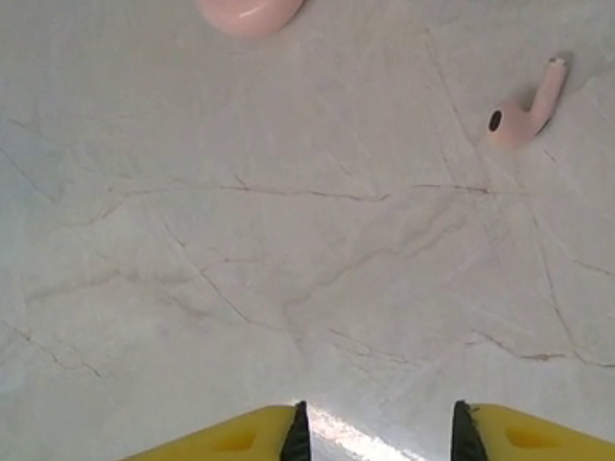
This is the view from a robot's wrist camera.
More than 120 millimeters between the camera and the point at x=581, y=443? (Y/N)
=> N
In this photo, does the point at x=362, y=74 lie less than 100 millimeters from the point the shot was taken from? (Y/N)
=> N
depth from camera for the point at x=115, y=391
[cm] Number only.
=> 30.3
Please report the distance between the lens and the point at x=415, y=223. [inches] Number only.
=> 8.8
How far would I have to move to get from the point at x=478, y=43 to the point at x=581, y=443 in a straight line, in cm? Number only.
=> 16.2
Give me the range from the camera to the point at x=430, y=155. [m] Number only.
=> 0.221
